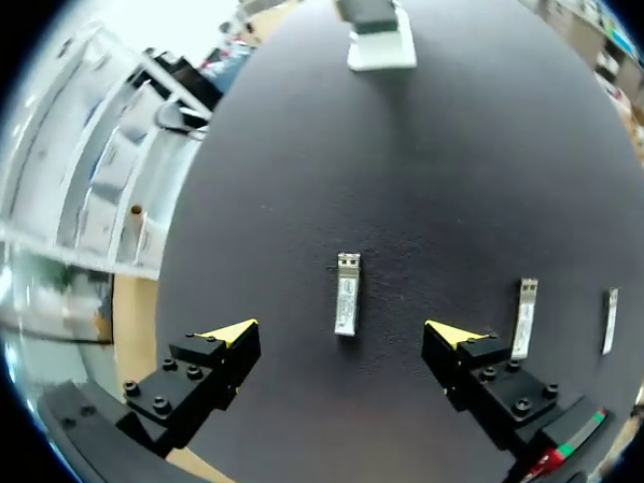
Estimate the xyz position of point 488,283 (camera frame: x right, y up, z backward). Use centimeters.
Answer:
(10.9, -2.8, -11.8)

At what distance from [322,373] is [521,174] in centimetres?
21.8

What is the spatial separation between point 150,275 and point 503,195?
151.8 centimetres

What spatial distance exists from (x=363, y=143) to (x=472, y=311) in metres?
0.157

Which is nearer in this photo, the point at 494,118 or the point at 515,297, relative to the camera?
the point at 515,297

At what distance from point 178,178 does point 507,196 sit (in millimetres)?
1703

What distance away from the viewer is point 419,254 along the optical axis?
141mm

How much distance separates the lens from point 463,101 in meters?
0.154

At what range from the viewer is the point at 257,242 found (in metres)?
0.192

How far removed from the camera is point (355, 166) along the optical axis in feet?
0.578

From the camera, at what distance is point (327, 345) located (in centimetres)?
14.8

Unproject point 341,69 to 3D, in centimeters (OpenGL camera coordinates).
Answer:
(2.0, 21.3, -22.0)

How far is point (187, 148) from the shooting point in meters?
1.352

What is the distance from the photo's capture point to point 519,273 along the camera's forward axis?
0.109 metres

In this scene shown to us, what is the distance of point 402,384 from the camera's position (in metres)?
0.122

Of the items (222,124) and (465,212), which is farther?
(222,124)

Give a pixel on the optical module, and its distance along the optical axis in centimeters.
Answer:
(348, 293), 14.9 centimeters

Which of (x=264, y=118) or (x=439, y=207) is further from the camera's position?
(x=264, y=118)
